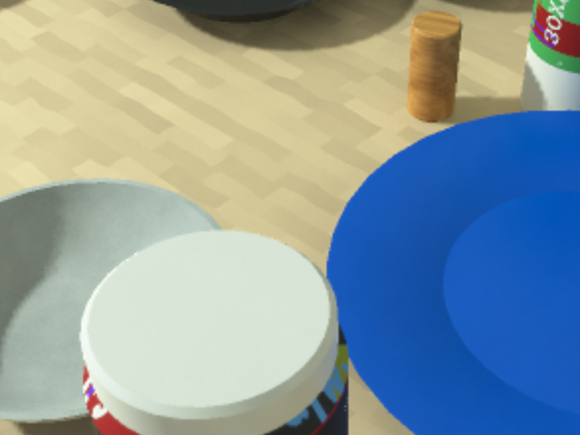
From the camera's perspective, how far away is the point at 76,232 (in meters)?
0.463

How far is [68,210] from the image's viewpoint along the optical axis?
0.463 meters

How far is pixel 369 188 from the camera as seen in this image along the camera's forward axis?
474mm

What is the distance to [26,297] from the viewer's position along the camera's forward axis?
44.5 centimetres

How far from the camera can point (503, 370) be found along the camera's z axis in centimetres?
40.0
